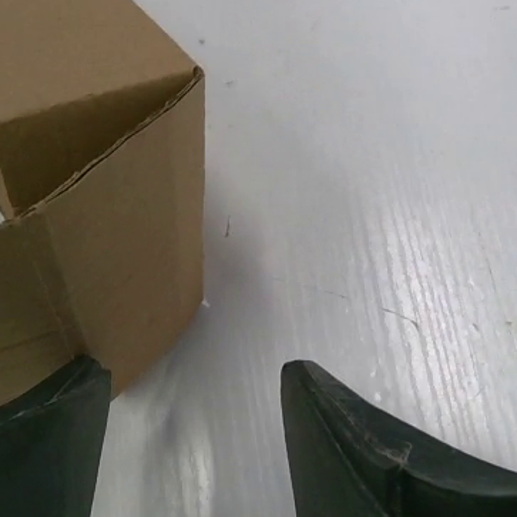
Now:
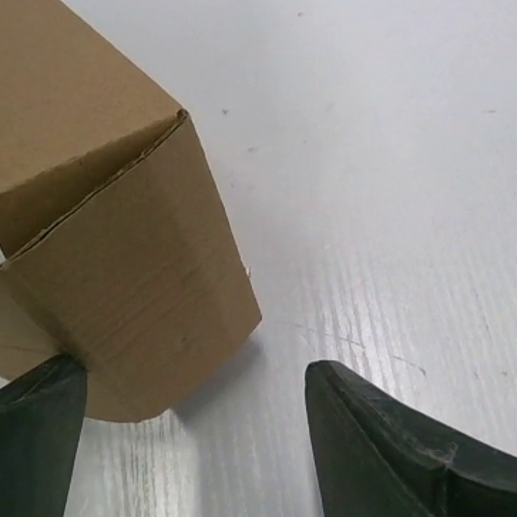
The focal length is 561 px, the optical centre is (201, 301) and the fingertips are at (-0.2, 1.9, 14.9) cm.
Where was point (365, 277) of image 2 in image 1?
[353, 218]
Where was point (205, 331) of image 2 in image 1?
[165, 307]
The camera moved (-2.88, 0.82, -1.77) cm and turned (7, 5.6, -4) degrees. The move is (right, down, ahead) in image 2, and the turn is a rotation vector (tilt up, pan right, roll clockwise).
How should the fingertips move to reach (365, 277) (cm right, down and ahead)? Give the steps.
Match in image 1: (353, 218)
Lens distortion: small
Without the rotation = (353, 218) rotated by (-7, -5.6, 4) degrees = (297, 297)
Disparity in x = 297 - 365 = -68 px
Pixels from centre = 297 - 201 = 96 px
Depth = (focal length * move right - pixels from centre * move ahead) / disparity = (561 * (-2.88) - 96 * (-1.77)) / (-68) = (-1615.68 - (-169.92)) / (-68) = -1445.76 / (-68) = 21.3 cm
Right of the camera = (x - centre x) * depth / focal length = (365 - 201) * 21.3 / 561 = 6.2 cm
Down from the camera = (y - centre y) * depth / focal length = (277 - 301) * 21.3 / 561 = -0.9 cm
Offset = (right, down, depth) - fingertips = (6.2, -0.9, 21.3) - (-0.2, 1.9, 14.9) = (6.4, -2.8, 6.4) cm
Between the fingers? no
